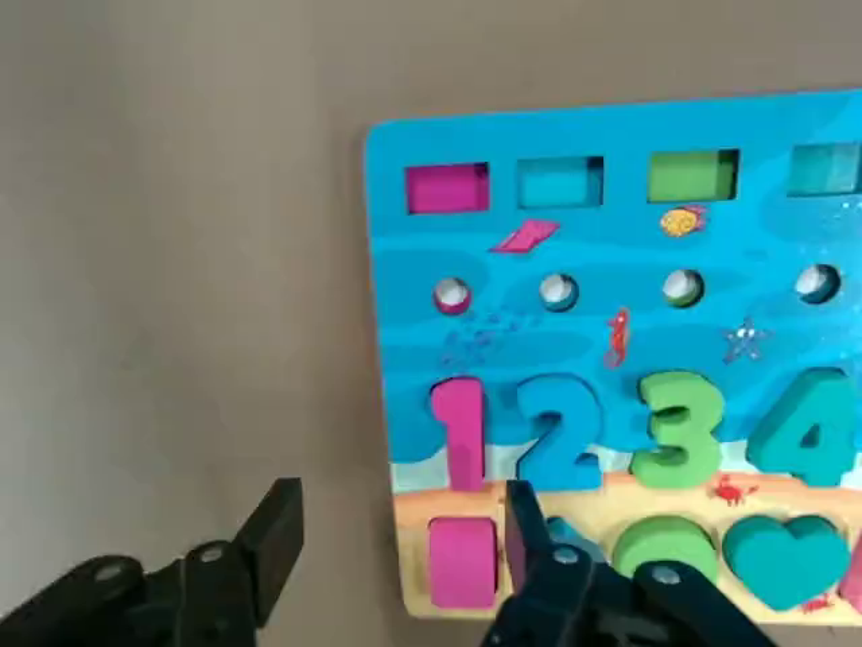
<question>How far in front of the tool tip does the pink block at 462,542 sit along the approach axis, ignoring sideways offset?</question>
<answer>0.012 meters in the pointing direction.</answer>
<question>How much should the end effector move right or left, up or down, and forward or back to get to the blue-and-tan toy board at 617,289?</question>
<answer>The blue-and-tan toy board is 0.059 meters to the right, 0.063 meters up and 0.002 meters back.</answer>
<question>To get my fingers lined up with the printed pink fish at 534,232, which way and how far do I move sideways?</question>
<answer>Something like 0.036 meters to the right.</answer>
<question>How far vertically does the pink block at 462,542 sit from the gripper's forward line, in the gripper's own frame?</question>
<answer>You need 0.020 meters down.</answer>
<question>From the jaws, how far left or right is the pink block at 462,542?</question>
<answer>From here, 0.018 meters to the right.</answer>
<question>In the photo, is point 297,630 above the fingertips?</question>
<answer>No.</answer>
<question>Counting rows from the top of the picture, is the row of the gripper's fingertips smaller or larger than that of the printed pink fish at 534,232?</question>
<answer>The row number is larger for the gripper's fingertips.</answer>
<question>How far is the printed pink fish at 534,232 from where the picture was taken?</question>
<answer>That's 0.143 meters.</answer>
